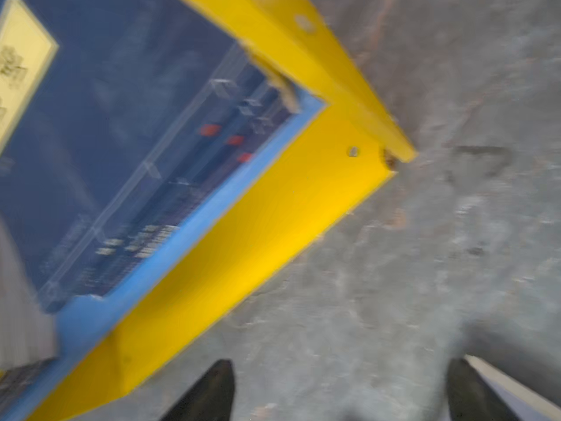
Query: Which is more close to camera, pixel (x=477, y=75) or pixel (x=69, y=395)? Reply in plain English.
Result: Depth-wise, of pixel (x=477, y=75) and pixel (x=69, y=395), the nearer is pixel (x=477, y=75).
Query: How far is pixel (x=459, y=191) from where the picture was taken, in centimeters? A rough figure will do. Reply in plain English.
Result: The estimated depth of pixel (x=459, y=191) from the camera is 21 centimetres.
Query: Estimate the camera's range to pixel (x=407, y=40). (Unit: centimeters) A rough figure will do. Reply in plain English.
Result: Pixel (x=407, y=40) lies at roughly 25 centimetres from the camera.
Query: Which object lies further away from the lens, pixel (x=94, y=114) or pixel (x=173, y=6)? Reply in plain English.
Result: Ranking pixel (x=94, y=114) and pixel (x=173, y=6) by depth, the farther comes out as pixel (x=94, y=114).
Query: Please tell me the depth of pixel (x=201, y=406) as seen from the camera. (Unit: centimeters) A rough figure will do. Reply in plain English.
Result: The image puts pixel (x=201, y=406) at a depth of 8 centimetres.
